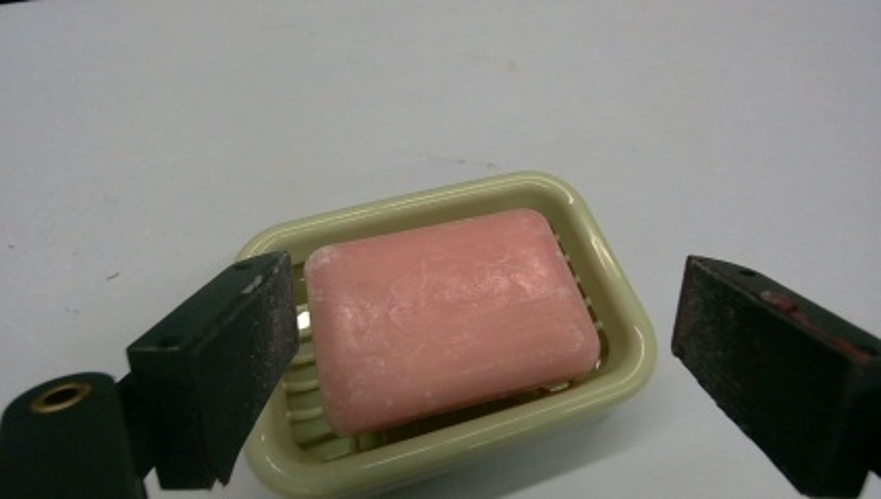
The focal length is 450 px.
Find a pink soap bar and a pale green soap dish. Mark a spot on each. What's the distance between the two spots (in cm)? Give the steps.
Pink soap bar: pixel (454, 325), depth ≈ 12.1 cm
Pale green soap dish: pixel (310, 462), depth ≈ 11.6 cm
Offset in the image plane ≈ 5.1 cm
Depth offset = 12.1 - 11.6 = 0.5 cm
Total distance = √(offset in the image plane² + depth offset²) = √(5.1² + 0.5²) = 5.1 cm
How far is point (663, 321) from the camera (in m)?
0.173
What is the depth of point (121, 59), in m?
0.230
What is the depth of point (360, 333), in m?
0.118
